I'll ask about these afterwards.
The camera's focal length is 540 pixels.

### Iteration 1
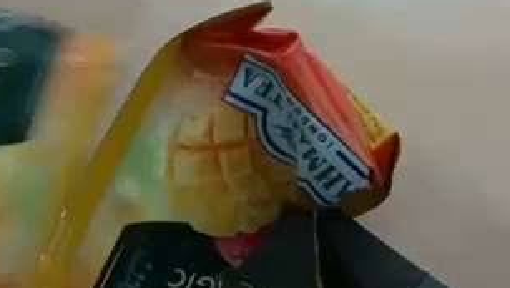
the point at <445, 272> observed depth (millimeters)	107

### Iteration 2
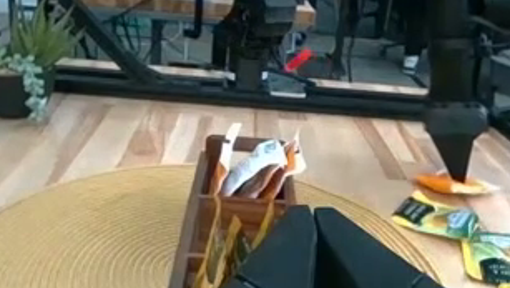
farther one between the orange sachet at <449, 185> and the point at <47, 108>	point at <47, 108>
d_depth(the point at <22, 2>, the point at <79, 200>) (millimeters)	262
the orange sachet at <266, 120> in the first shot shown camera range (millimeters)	103
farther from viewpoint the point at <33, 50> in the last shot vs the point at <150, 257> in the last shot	point at <33, 50> in the last shot
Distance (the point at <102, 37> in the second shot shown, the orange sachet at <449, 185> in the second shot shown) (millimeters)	478
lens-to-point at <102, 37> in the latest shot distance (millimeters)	726
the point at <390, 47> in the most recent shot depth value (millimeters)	4484
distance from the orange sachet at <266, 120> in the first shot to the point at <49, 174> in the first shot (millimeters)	45
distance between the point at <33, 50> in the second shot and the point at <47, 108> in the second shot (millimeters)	89
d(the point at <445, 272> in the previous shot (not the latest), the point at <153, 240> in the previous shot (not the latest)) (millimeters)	58
